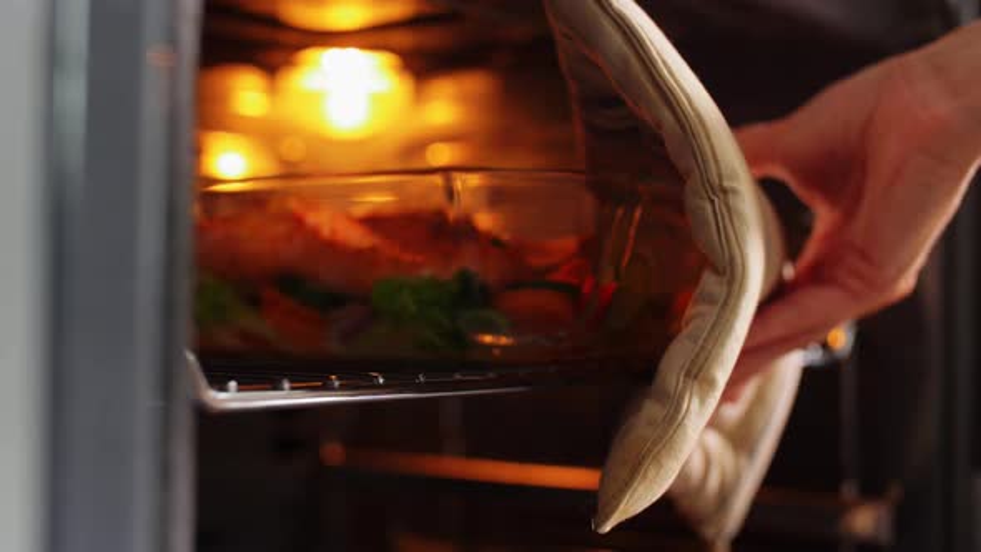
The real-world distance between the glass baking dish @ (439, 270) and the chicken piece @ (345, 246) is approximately 62 millimetres.
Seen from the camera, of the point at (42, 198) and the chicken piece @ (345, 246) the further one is the chicken piece @ (345, 246).
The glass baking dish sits 928 millimetres from the camera.
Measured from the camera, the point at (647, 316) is 912 millimetres away.
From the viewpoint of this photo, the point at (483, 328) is 921 millimetres away.
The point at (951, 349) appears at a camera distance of 1247 millimetres.
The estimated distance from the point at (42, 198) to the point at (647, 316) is 361 millimetres.
